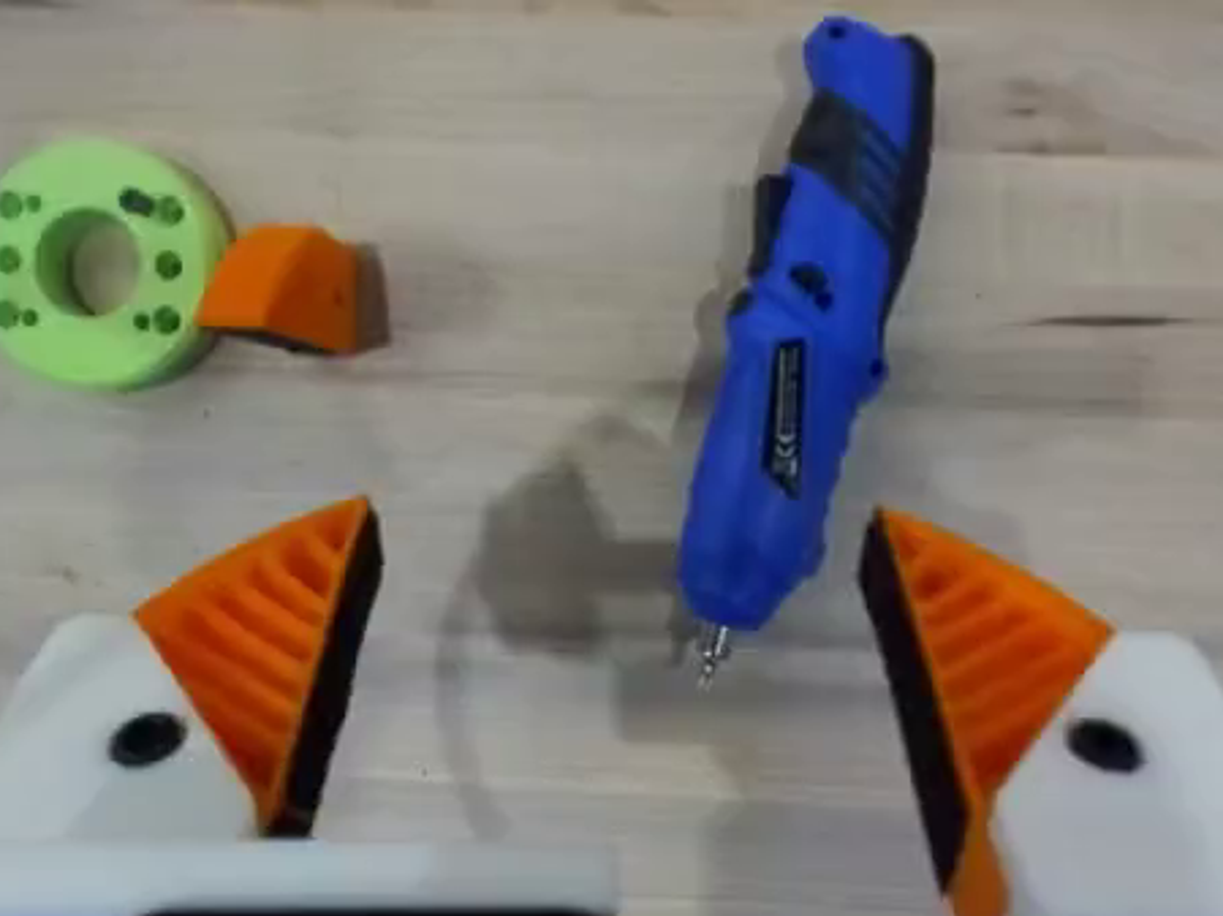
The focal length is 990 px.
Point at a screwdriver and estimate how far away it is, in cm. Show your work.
Pixel: (841, 205)
Opposite edges: (730, 341), (884, 374)
Apparent size = √((884 − 730)² + (374 − 341)²) = 157 px
True size ≈ 5.4 cm
Depth = focal length × true size / apparent size = 990 × 5.4 / 157 = 34.1 cm
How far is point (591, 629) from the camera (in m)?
0.363
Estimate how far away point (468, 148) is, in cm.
35.9
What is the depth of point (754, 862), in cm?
36.3
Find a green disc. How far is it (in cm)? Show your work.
Pixel: (85, 186)
Opposite edges: (71, 385), (116, 141)
Apparent size = √((116 − 71)² + (385 − 141)²) = 248 px
True size ≈ 8.6 cm
Depth = focal length × true size / apparent size = 990 × 8.6 / 248 = 34.3 cm
